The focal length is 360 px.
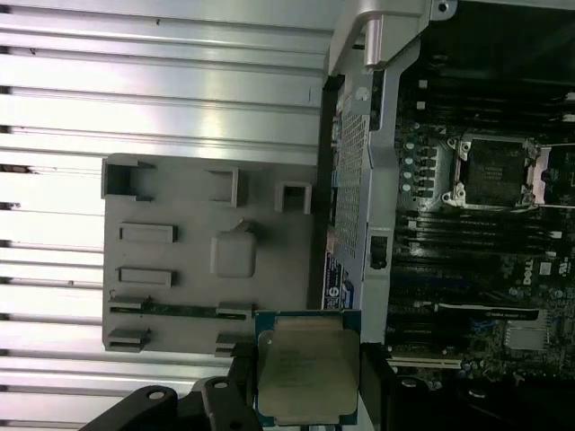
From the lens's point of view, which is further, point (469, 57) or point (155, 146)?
point (155, 146)

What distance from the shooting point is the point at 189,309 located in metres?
0.368

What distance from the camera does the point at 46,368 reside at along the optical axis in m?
0.384

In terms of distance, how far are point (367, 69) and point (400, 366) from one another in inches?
11.41

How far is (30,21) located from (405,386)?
0.460 metres

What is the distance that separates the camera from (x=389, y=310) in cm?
36.9

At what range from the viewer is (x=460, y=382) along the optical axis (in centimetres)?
36.8

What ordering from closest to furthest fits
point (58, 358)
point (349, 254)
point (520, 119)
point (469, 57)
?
point (349, 254)
point (469, 57)
point (520, 119)
point (58, 358)

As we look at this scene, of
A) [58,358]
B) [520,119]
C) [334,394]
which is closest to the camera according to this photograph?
[334,394]

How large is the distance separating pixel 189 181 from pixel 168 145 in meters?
0.044

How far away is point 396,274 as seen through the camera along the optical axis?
36.5cm

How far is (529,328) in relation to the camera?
1.206ft

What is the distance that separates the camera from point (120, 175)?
34.7cm

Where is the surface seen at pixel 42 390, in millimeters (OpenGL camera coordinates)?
(-270, -188, -387)

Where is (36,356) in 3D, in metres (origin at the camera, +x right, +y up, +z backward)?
(-0.274, -0.150, -0.383)

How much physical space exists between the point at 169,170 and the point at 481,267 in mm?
339

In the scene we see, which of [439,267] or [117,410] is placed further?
[439,267]

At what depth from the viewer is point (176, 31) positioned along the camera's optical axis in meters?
0.360

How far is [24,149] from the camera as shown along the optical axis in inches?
14.41

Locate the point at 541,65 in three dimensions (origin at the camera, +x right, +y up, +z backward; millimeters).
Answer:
(225, 137, -312)

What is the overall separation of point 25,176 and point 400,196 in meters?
0.388

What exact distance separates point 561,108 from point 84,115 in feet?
1.579

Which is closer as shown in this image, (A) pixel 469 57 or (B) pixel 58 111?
(A) pixel 469 57
